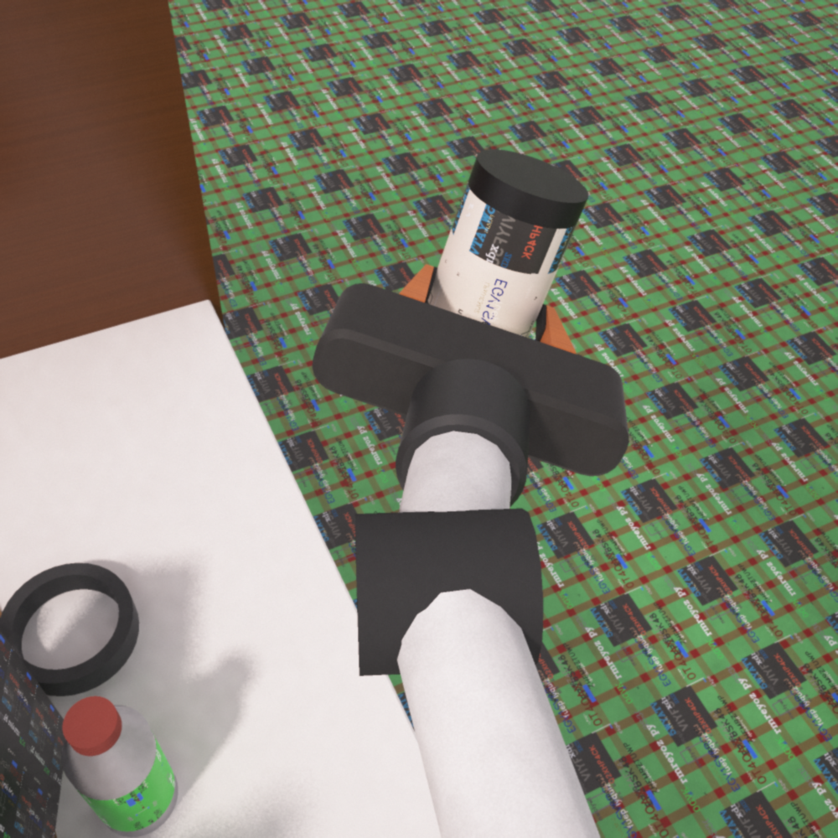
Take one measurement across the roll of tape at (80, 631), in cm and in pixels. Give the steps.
Actual span ≈ 10.0 cm
Opposite edges: (38, 573), (112, 676)
Span in the image = √((112 − 38)² + (676 − 573)²) = 127 px
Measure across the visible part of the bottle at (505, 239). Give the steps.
Actual span ≈ 6.2 cm
Opposite edges: (454, 221), (562, 259)
Span in the image = √((562 − 454)² + (259 − 221)²) = 114 px
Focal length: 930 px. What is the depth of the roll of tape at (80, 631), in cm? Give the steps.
Depth = focal length × actual span / span in the image = 930 × 10.0 / 127 = 73.2 cm
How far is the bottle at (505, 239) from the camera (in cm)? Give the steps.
Depth = focal length × actual span / span in the image = 930 × 6.2 / 114 = 50.6 cm
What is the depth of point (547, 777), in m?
0.252
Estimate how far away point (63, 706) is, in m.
0.671
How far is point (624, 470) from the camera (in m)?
1.923
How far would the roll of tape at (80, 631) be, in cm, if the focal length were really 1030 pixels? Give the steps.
Depth = focal length × actual span / span in the image = 1030 × 10.0 / 127 = 81.1 cm
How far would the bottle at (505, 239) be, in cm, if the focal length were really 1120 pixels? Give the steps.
Depth = focal length × actual span / span in the image = 1120 × 6.2 / 114 = 60.9 cm
